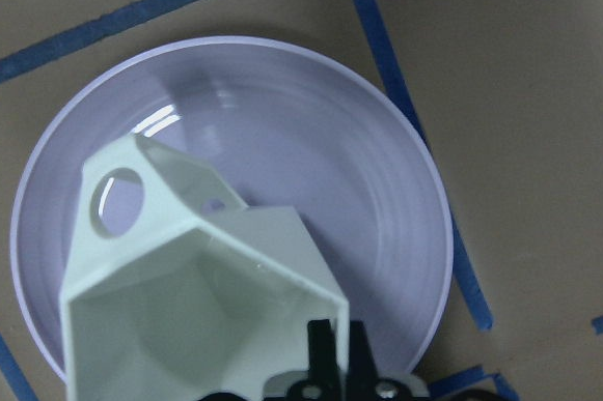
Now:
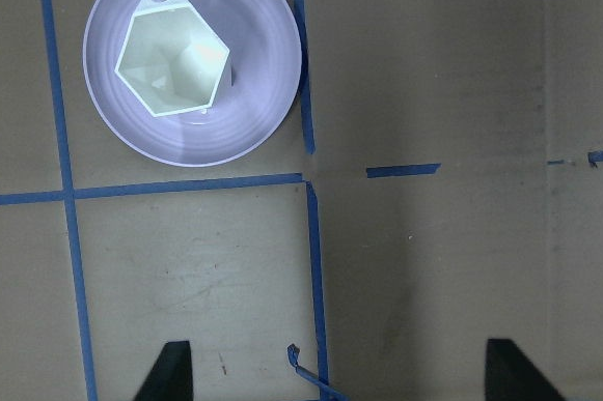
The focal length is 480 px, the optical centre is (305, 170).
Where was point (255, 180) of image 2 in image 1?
out of view
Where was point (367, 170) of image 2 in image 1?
[594, 322]
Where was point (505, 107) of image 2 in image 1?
out of view
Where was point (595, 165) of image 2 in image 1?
out of view
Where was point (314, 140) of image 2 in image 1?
[488, 304]
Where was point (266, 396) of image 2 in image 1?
out of view
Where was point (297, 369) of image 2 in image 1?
out of view
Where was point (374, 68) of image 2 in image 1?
[563, 148]
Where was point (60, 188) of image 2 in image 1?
out of view
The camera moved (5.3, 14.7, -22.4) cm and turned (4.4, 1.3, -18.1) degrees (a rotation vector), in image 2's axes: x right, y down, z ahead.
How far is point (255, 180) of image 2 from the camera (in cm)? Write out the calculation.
In image 1: out of view, so can't triangulate
Depth ≈ 47.9 cm
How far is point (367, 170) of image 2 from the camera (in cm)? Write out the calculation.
In image 1: (594, 322)
Lens distortion: small
Without the rotation = (594, 322) rotated by (-4.4, -1.3, 18.1) degrees = (521, 445)
Parallax in y = 445 - 170 = 275 px
Pixels from centre = 445 - 170 = 275 px
Depth = (focal length · move down - pixels from centre · move ahead) / parallax = (480 · 14.7 - 275 · (-22.4)) / 275 = (7056 - (-6160)) / 275 = 13216 / 275 = 48.1 cm
